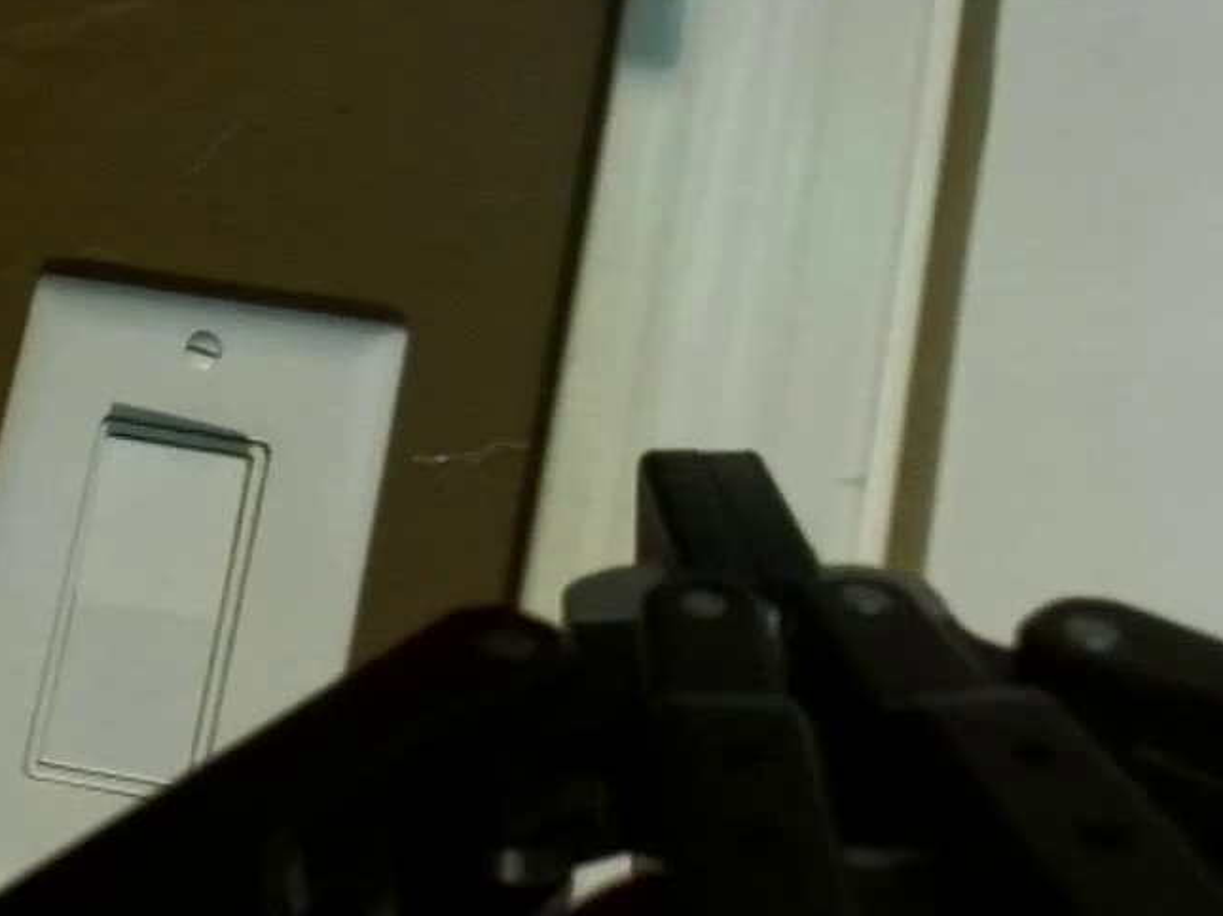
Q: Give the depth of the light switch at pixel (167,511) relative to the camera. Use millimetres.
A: About 266 millimetres.
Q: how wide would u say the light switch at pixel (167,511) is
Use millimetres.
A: About 33 millimetres.
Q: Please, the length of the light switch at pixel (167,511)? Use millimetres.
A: About 68 millimetres.
